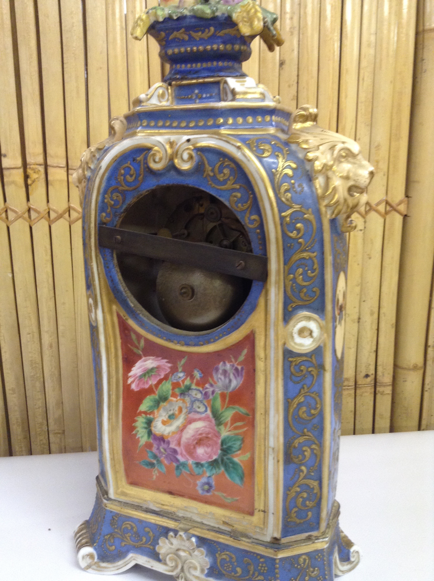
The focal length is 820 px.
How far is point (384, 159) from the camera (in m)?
0.63
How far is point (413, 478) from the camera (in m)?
0.61
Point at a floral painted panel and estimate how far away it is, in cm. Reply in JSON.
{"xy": [189, 420], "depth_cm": 48.7}
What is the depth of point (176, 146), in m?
0.45
